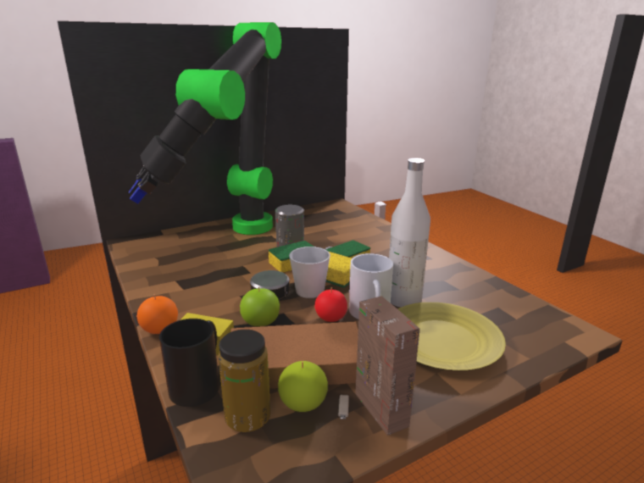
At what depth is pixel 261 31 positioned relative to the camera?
1166mm

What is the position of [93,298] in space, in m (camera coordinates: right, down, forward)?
(-1.318, 0.331, 2.627)

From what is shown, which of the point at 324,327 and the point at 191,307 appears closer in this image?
the point at 324,327

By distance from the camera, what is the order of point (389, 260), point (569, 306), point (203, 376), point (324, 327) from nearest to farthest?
1. point (203, 376)
2. point (324, 327)
3. point (389, 260)
4. point (569, 306)

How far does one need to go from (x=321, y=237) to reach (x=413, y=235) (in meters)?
0.446

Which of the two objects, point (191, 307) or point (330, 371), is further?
point (191, 307)

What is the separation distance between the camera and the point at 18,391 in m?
1.918

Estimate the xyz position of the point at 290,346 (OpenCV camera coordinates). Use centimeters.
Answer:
(-5.3, 17.4, 75.5)

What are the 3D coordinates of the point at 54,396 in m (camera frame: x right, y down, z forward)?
(-1.114, 0.645, 1.896)

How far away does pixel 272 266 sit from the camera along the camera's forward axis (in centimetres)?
112.0

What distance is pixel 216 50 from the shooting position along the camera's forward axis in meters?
1.241

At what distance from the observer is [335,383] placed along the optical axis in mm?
728

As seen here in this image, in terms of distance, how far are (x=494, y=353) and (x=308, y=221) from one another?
2.483 feet

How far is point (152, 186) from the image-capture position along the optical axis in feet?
2.808

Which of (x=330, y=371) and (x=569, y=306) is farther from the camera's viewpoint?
(x=569, y=306)

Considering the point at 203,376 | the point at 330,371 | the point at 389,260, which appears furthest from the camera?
the point at 389,260

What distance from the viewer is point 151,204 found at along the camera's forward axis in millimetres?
1296

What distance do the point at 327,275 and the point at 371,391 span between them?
409 millimetres

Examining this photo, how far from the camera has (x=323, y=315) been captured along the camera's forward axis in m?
0.872

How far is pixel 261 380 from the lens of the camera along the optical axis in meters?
0.611

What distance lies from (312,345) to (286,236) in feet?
1.514

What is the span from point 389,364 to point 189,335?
1.064ft

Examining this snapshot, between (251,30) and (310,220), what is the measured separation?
1.820 ft
